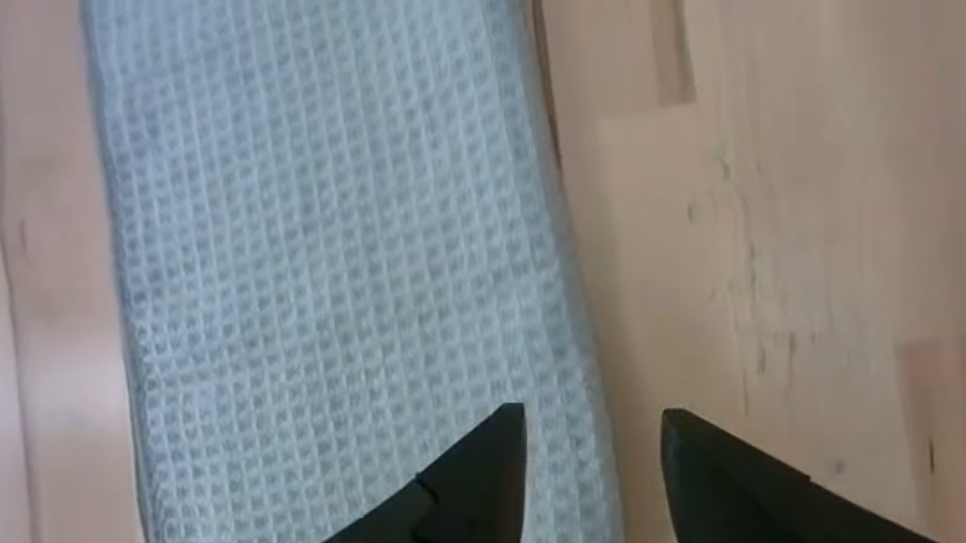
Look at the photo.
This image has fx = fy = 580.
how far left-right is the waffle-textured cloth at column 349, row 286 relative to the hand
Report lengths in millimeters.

left: 75

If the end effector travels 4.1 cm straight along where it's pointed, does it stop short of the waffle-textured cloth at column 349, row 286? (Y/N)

Y.

